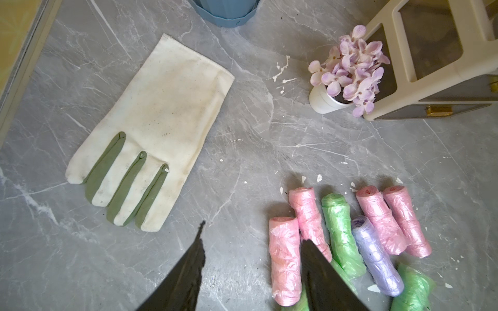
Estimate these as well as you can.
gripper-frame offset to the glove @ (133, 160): left by 159 millimeters, then down by 29 millimeters, then forward by 144 millimeters
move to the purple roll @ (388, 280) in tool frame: right by 206 millimeters, then down by 192 millimeters, then forward by 88 millimeters
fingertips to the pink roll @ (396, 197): 307 millimeters
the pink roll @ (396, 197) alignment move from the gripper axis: right by 240 millimeters, then down by 104 millimeters
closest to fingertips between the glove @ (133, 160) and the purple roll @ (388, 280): the glove
